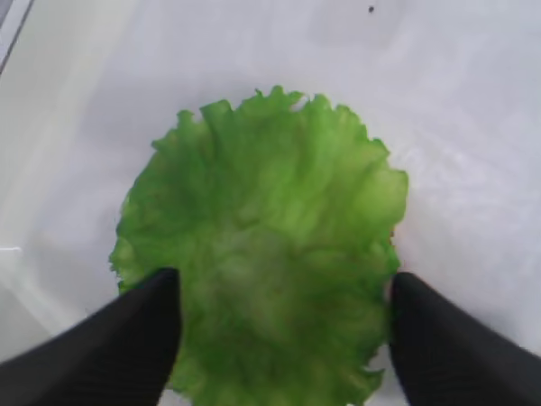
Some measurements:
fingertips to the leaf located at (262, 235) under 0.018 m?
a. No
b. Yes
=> a
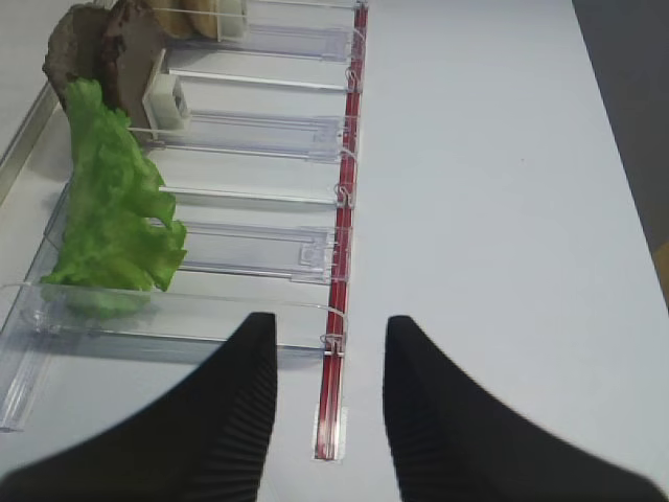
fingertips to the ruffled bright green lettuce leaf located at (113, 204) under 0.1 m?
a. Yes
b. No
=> b
